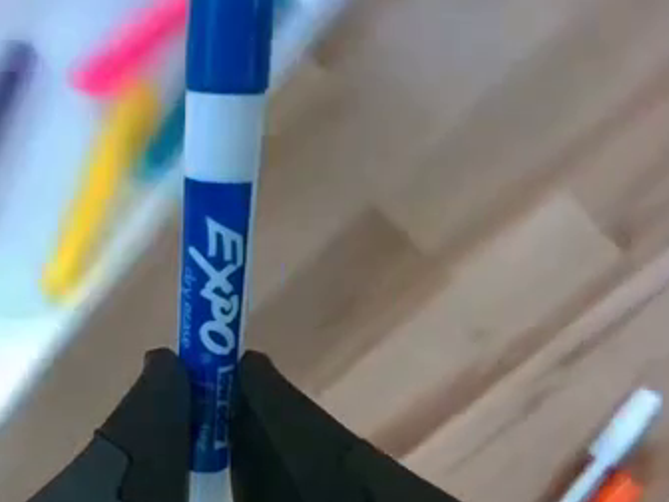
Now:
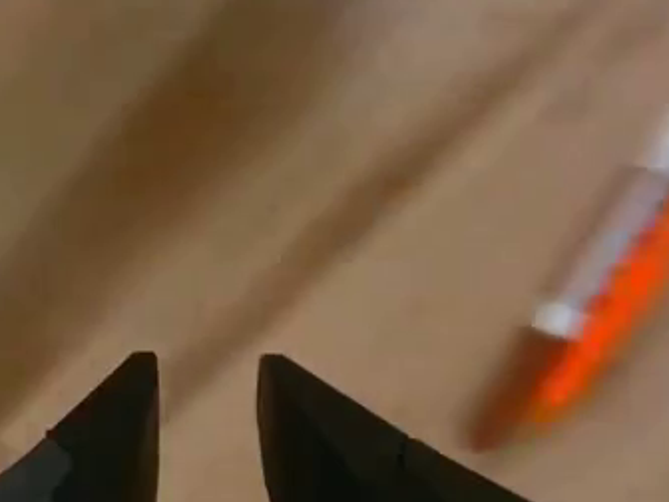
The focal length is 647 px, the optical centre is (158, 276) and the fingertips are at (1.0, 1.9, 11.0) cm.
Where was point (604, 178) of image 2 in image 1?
[566, 458]
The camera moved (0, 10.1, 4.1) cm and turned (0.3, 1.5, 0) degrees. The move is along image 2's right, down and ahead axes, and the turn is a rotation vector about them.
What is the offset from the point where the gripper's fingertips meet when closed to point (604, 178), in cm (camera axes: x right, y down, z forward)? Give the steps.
Same point in image 1: (566, 458)
Lens distortion: small
Without the rotation = (566, 458) rotated by (-0.3, -1.5, 0) degrees = (543, 459)
Shift in y = 459 - 178 = 281 px
Pixels from centre = 459 - 276 = 183 px
Depth = (focal length * move down - pixels from centre * move ahead) / shift = (647 * 10.1 - 183 * 4.1) / 281 = (6534.7 - 750.3) / 281 = 5784.4 / 281 = 20.6 cm
Right of the camera: about 14.4 cm
Down from the camera: about -3.2 cm
Offset = (right, down, depth) - fingertips = (14.4, -3.2, 20.6) - (1.0, 1.9, 11.0) = (13.4, -5.1, 9.6) cm
Would the fingertips close on that exact spot? no
